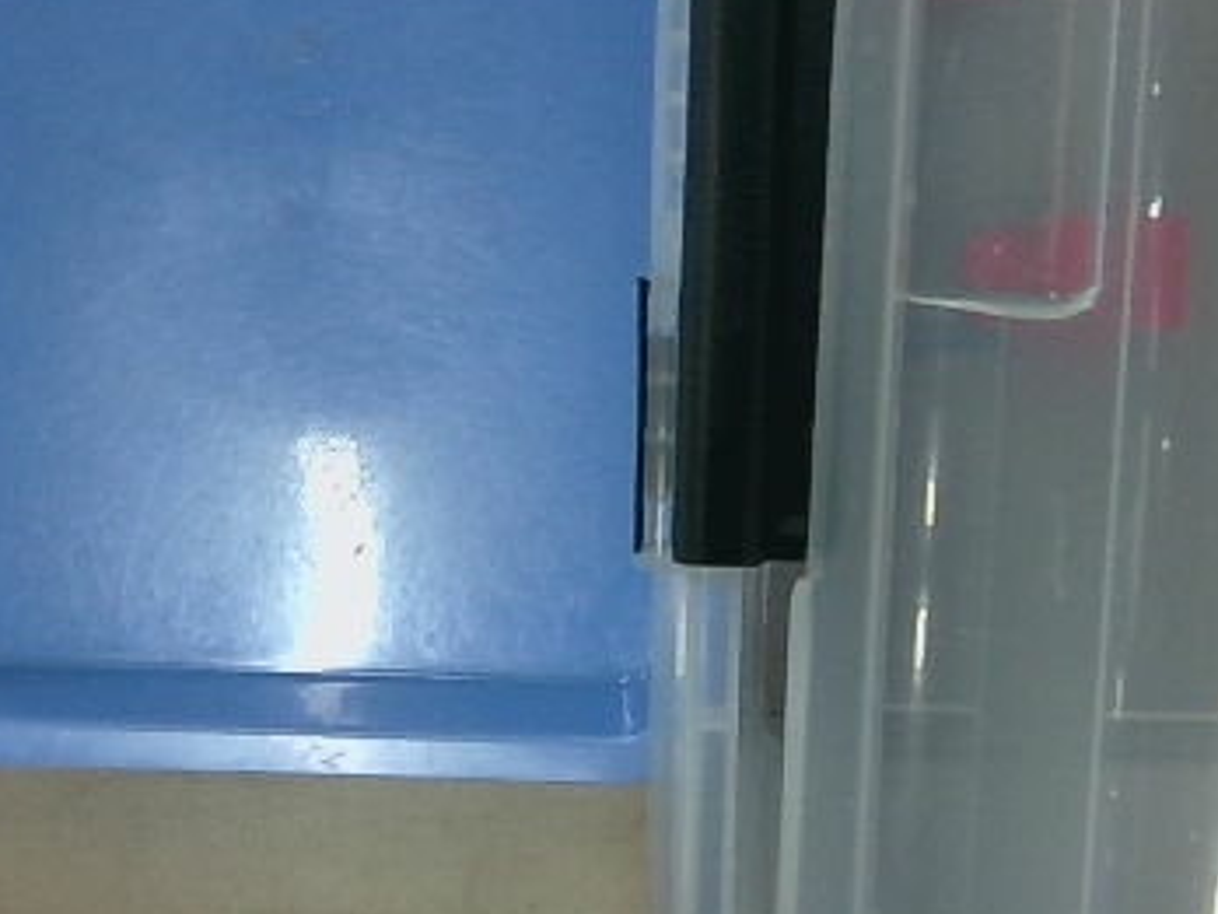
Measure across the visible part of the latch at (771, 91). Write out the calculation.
Actual size: about 2.8 cm
Endpoints: (689, 88), (829, 94)
Apparent size = sqrt((829 - 689)^2 + (94 - 88)^2) = 140 px
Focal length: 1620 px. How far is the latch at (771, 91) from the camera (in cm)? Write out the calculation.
Distance = focal length * actual size / apparent size = 1620 * 2.8 / 140 = 32.4 cm
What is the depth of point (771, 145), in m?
0.301
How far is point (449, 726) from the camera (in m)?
0.462
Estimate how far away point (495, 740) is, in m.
0.459
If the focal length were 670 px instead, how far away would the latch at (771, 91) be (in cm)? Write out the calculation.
Distance = focal length * actual size / apparent size = 670 * 2.8 / 140 = 13.4 cm
